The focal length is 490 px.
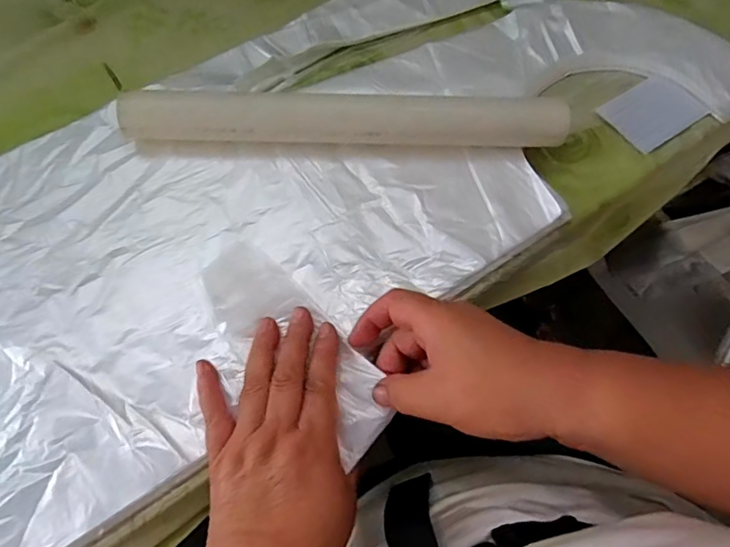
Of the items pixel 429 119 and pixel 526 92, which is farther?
pixel 526 92

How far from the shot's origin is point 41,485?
0.318m

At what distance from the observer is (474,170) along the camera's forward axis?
0.410 m

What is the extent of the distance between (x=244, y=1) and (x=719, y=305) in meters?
0.853

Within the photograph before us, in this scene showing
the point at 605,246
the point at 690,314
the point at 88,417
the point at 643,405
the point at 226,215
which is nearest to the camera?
the point at 643,405

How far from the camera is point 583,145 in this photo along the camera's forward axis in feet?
1.442

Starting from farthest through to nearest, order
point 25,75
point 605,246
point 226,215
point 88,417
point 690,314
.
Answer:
point 690,314, point 605,246, point 25,75, point 226,215, point 88,417

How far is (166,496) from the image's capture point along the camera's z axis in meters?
0.329

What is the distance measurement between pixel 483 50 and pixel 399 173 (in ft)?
0.511

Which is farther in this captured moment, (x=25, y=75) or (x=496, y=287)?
(x=496, y=287)

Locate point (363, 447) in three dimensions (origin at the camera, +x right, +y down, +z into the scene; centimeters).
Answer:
(-0.1, 11.4, 32.8)

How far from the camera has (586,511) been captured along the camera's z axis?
0.331 meters

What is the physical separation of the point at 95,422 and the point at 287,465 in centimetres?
14.1

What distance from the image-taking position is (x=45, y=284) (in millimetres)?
360

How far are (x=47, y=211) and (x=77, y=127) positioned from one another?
3.19 inches

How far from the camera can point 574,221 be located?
405mm

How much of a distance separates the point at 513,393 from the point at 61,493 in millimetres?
292

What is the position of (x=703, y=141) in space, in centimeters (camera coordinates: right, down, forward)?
(30.6, -12.1, 45.3)

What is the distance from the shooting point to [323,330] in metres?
0.346

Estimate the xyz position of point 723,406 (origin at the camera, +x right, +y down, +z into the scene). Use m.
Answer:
(0.179, 0.066, 0.256)

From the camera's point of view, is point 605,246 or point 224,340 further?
point 605,246

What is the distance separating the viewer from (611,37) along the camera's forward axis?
0.463 metres

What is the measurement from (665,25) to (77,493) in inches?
24.41
